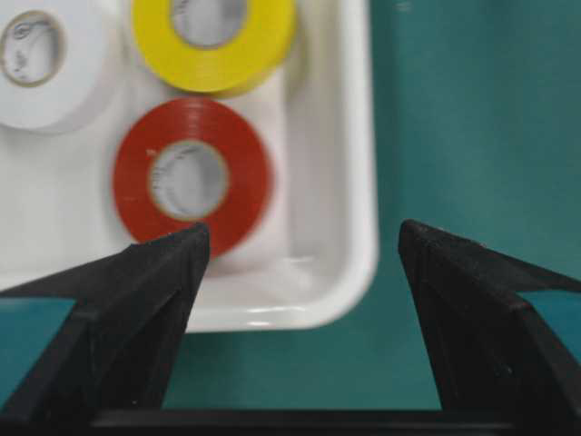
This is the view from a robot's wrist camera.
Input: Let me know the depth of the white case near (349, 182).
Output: About 0.229 metres.
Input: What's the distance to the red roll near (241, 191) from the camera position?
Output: About 0.257 metres.
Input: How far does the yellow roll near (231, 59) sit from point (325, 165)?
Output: About 0.063 metres.
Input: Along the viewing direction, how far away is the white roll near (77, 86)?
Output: About 0.276 metres.
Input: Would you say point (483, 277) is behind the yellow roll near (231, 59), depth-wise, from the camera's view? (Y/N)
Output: N.
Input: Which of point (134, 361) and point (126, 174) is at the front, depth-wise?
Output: Point (134, 361).
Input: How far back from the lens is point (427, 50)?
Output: About 0.264 metres.
